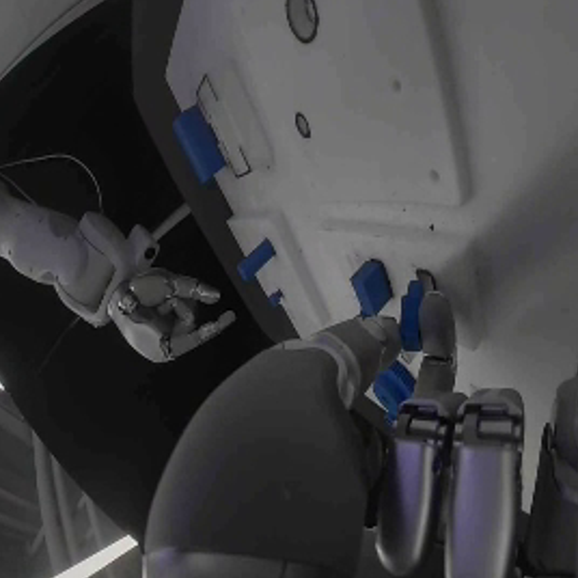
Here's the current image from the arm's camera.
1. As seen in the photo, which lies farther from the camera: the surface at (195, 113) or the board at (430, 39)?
The surface at (195, 113).
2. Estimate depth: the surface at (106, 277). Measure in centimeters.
~41.2 cm.
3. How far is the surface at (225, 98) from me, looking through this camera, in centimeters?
~20.4 cm.
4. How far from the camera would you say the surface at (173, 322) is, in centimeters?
~43.0 cm.
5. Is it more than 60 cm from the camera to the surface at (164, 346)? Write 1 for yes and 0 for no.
0
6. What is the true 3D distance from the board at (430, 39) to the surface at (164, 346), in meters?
~0.407 m.
